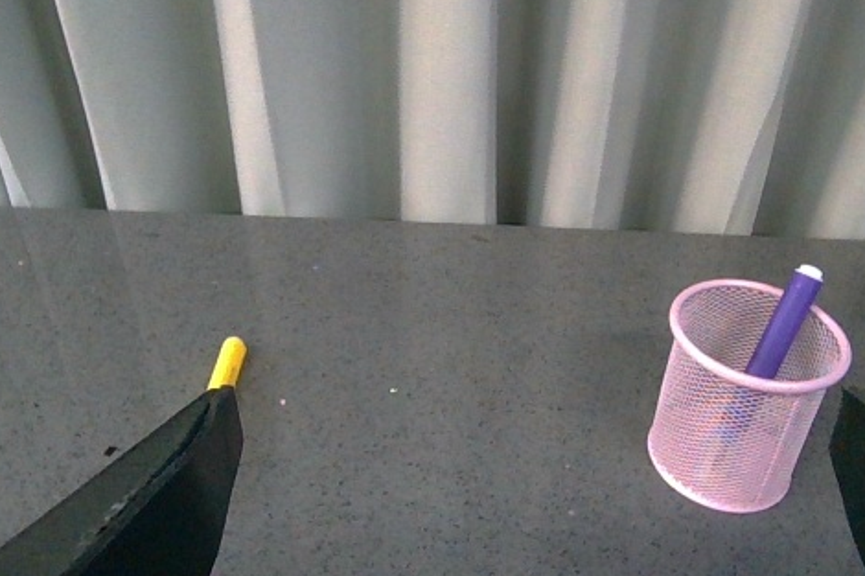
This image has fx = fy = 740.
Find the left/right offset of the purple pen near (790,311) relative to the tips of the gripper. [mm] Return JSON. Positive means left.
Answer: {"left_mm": -166}
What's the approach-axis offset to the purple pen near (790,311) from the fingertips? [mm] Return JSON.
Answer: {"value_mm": 245}
